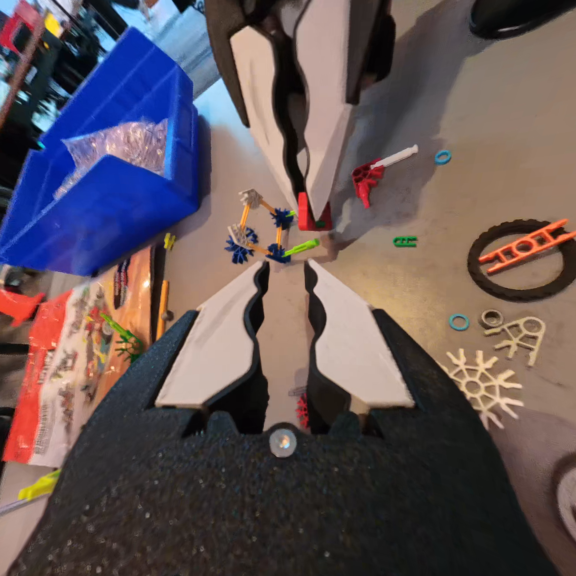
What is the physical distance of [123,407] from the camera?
0.202 ft

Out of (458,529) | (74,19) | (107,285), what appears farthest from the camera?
(74,19)

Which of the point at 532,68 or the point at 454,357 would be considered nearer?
the point at 454,357

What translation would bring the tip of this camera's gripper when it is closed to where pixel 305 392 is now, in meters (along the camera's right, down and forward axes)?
(0.012, 0.088, 0.017)

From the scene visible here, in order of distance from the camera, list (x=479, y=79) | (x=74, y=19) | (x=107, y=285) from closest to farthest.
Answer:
(x=479, y=79) < (x=107, y=285) < (x=74, y=19)

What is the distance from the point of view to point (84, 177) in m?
0.219

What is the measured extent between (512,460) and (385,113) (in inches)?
9.61

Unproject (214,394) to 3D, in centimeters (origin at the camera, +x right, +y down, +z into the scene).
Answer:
(-2.0, 2.8, 6.4)

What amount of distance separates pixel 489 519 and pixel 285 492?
0.123 ft

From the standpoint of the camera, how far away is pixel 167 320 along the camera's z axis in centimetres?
26.4

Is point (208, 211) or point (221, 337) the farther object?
point (208, 211)

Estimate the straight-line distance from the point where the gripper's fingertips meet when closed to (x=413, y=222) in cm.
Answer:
9.2

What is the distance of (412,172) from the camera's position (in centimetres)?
17.6

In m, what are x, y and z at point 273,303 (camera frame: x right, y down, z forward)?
(-0.012, 0.013, 0.205)

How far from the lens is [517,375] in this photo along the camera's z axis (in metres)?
0.121

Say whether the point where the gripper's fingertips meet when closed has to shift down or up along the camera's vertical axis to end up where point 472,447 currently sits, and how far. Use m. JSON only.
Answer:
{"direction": "down", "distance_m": 0.051}

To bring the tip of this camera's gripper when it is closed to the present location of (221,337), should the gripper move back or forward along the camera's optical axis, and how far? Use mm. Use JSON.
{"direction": "back", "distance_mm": 70}

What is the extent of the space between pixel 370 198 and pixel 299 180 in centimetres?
6.5

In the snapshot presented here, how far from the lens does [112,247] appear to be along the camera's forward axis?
33.5 cm

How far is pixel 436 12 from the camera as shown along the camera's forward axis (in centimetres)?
20.3

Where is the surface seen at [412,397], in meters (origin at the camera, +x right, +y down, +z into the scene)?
(0.033, 0.029, 0.064)

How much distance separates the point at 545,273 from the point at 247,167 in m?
0.263

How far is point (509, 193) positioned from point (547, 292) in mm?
63

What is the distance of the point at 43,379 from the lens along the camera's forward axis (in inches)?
14.16

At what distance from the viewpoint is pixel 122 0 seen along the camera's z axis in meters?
3.138

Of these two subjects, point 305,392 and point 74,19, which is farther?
point 74,19

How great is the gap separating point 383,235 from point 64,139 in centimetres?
50.7
